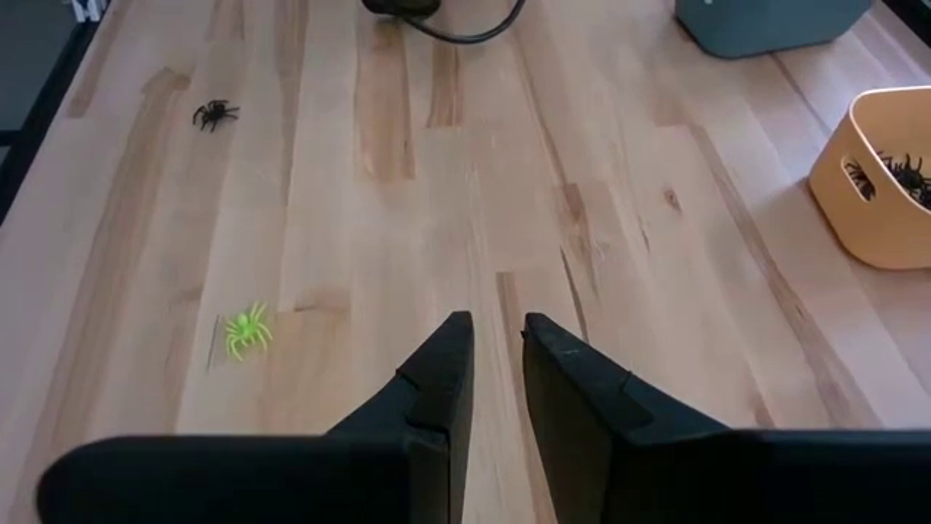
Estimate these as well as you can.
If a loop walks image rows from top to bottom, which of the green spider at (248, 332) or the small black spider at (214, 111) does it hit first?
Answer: The small black spider.
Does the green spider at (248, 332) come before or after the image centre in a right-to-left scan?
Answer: After.
